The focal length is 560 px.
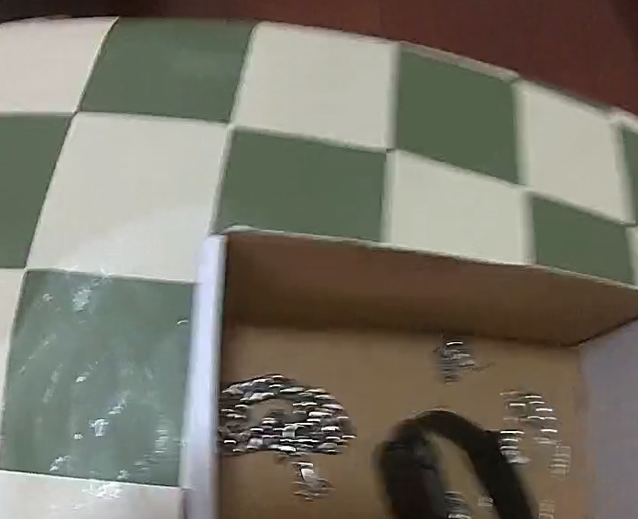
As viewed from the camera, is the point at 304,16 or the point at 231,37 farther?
the point at 304,16

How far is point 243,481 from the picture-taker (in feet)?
0.645

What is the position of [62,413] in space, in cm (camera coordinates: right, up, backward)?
(-9.9, -5.2, -19.3)

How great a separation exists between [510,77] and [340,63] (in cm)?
10.5

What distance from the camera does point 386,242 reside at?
25.0 centimetres

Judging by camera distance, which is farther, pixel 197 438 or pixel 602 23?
pixel 602 23

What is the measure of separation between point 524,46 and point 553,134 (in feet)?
2.832

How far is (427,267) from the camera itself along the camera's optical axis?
178 millimetres

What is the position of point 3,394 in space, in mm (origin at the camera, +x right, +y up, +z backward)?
(-125, -44, -191)

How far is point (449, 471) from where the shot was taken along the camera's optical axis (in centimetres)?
21.3

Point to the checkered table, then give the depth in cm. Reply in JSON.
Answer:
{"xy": [167, 71], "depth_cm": 26.4}

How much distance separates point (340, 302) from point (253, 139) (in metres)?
0.097

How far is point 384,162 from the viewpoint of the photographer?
0.878 ft

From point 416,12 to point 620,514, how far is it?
989 millimetres

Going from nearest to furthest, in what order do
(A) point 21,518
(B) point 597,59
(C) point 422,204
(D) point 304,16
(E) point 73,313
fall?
1. (A) point 21,518
2. (E) point 73,313
3. (C) point 422,204
4. (D) point 304,16
5. (B) point 597,59

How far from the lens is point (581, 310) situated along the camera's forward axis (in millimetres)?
209

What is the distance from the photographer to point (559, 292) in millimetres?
194

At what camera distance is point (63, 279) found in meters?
0.214
